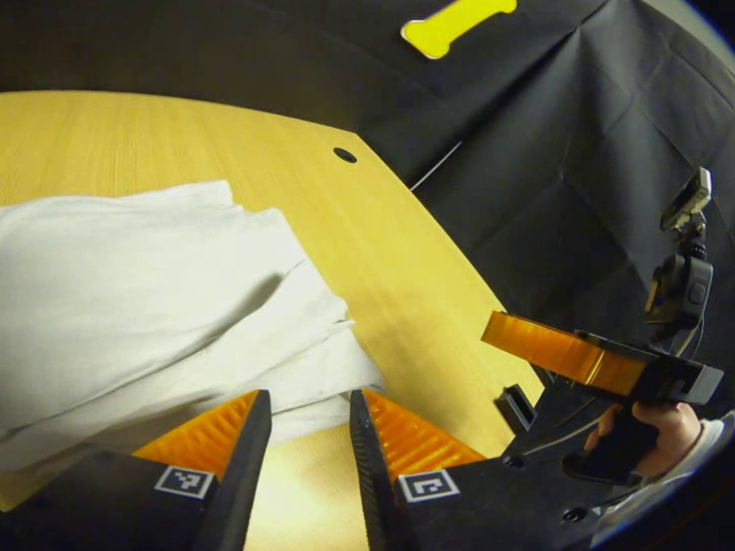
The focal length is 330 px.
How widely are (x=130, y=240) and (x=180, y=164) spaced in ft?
0.557

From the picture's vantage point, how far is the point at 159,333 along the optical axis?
0.188 metres

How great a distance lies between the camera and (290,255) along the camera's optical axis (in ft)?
1.065

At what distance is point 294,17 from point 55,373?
0.541 meters

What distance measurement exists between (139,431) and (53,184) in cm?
28.3

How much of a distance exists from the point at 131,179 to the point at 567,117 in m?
0.997

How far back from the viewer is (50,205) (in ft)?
0.565

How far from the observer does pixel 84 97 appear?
259 mm

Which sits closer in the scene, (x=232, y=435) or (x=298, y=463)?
(x=232, y=435)

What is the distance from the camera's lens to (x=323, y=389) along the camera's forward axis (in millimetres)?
243

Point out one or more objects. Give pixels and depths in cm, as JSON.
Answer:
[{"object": "pale wooden tabletop", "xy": [96, 134], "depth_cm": 25.9}]

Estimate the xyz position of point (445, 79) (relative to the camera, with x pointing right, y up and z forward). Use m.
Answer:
(0.202, 0.497, 0.597)

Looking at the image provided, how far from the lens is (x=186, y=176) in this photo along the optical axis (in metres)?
0.318

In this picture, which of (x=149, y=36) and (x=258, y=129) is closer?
(x=149, y=36)

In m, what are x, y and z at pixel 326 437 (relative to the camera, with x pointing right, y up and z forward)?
(-0.026, -0.144, 0.220)

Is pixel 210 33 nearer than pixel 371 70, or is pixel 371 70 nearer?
pixel 210 33

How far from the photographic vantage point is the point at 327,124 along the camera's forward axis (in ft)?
2.068

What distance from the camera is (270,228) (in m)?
0.332
